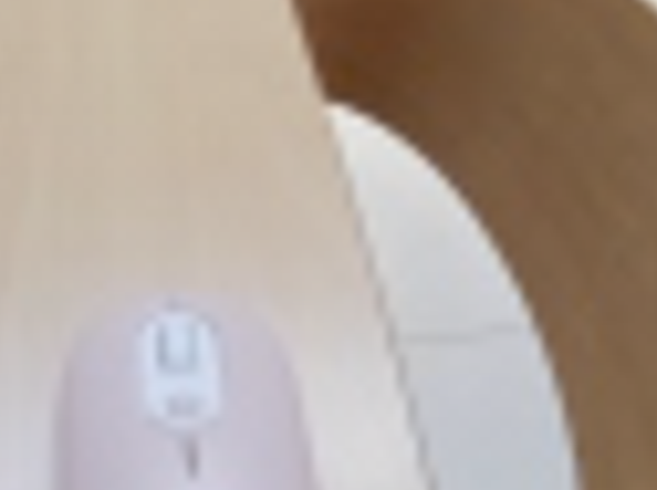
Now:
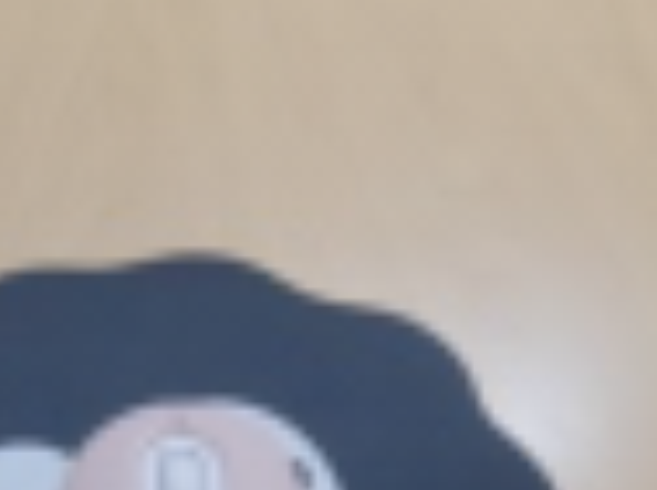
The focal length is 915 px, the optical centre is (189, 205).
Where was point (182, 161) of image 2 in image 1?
out of view
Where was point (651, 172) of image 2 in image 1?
out of view
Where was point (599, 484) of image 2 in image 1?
out of view
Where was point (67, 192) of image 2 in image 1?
out of view
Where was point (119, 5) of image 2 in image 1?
out of view
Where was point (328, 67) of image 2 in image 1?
out of view
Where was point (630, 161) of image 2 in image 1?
out of view
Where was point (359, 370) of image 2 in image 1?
out of view
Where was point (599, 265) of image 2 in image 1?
out of view
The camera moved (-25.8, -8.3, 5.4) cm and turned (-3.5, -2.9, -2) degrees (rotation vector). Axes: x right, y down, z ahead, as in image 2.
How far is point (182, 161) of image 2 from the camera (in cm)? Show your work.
Same point in image 1: out of view, so can't triangulate
Depth by eye ≈ 30.6 cm
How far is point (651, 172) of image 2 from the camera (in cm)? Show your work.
Same point in image 1: out of view, so can't triangulate
Depth by eye ≈ 30.8 cm
